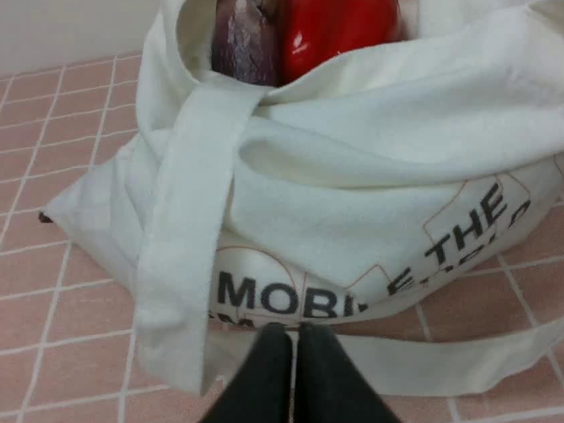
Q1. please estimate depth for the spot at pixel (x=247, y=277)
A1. The depth is 18.8 centimetres.

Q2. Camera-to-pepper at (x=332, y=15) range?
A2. I'd say 27.4 centimetres.

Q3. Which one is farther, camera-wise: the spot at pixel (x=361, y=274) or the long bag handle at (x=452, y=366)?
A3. The more distant is the long bag handle at (x=452, y=366).

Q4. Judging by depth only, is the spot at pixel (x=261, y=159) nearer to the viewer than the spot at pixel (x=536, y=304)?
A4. yes

